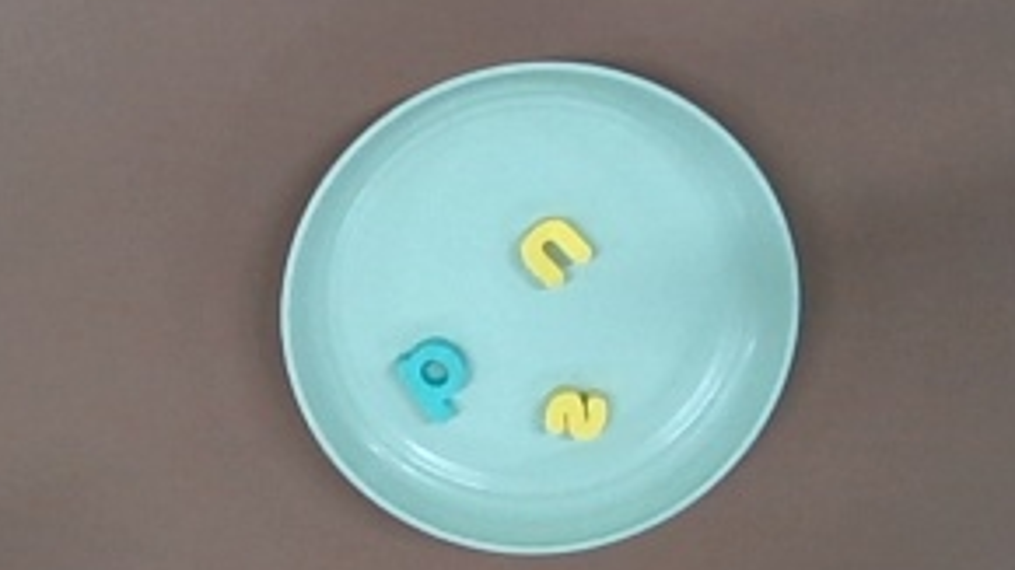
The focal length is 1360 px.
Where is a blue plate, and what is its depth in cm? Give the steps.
Position in the image: (526, 382)
Opposite edges: (285, 307), (796, 307)
Apparent size = 796 - 285 = 511 px
Real size ~ 19.5 cm
Distance from the camera = focal length * real size / apparent size = 1360 * 19.5 / 511 = 51.9 cm
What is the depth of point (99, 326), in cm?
53.9
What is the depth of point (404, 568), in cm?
57.1
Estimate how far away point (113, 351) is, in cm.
54.2
